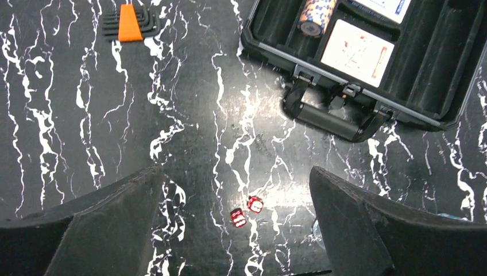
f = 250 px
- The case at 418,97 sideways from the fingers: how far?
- I'd say 27.4 centimetres to the right.
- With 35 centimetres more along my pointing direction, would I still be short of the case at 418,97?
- No
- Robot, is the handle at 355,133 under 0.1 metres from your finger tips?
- No
